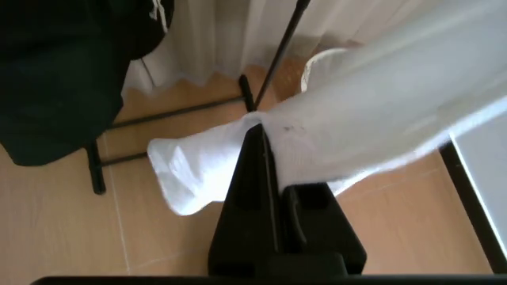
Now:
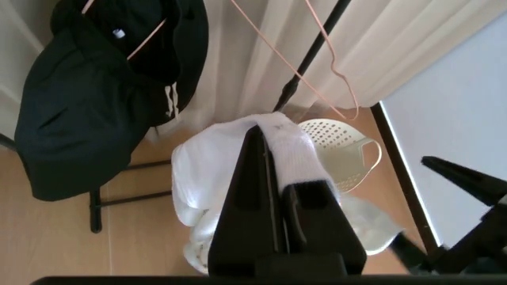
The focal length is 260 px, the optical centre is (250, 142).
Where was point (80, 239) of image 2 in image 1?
[84, 202]
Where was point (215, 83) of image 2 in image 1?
[213, 12]
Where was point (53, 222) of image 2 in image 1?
[52, 186]
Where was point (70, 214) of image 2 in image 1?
[69, 177]
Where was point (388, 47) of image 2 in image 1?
out of view
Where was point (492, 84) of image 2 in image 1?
out of view
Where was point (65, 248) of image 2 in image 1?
[69, 212]
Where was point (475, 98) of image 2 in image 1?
out of view
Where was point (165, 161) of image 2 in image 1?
[166, 113]
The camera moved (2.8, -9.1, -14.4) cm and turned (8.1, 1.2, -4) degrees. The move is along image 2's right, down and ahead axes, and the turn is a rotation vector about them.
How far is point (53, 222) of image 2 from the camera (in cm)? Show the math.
Same point in image 1: (52, 186)
Lens distortion: small
Without the rotation = (52, 186) rotated by (-8.1, -1.2, 4) degrees = (33, 211)
Shift in x = 33 - 53 = -20 px
Pixels from centre = 33 - 250 = -217 px
Depth = (focal length * move right - pixels from centre * move ahead) / shift = (260 * 2.8 - (-217) * (-14.4)) / (-20) = (728 - 3124.8) / (-20) = -2396.8 / (-20) = 119.8 cm
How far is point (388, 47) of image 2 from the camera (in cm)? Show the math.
Same point in image 1: out of view, so can't triangulate
Depth by eye ≈ 108.4 cm
